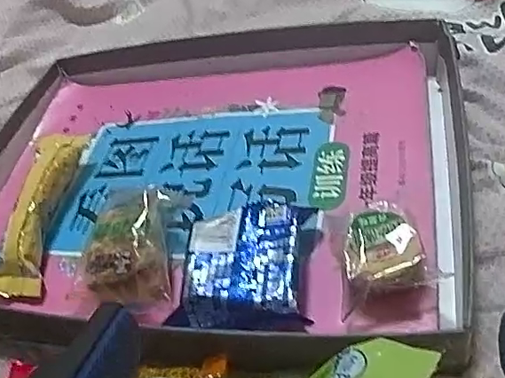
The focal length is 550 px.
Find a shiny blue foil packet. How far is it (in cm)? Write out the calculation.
Pixel: (242, 271)
Edges: (184, 260), (302, 271)
Size in the image = √((302 - 184)² + (271 - 260)²) = 119 px
Physical size ≈ 5.3 cm
Depth = focal length × physical size / size in the image = 550 × 5.3 / 119 = 24.5 cm
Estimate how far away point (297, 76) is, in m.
0.368
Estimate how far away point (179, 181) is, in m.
0.310
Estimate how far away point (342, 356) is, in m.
0.177
